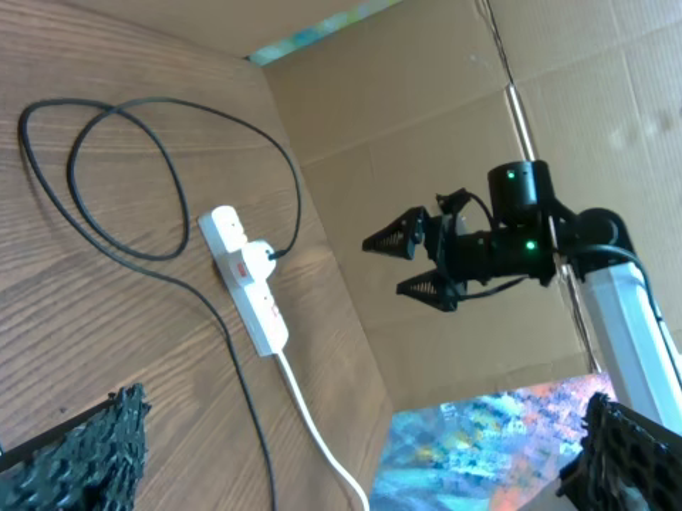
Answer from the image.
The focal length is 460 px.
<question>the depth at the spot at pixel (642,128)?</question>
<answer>30.7 inches.</answer>
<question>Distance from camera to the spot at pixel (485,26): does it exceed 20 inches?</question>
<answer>yes</answer>
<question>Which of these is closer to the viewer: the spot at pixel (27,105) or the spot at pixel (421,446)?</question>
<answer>The nearer one is the spot at pixel (27,105).</answer>
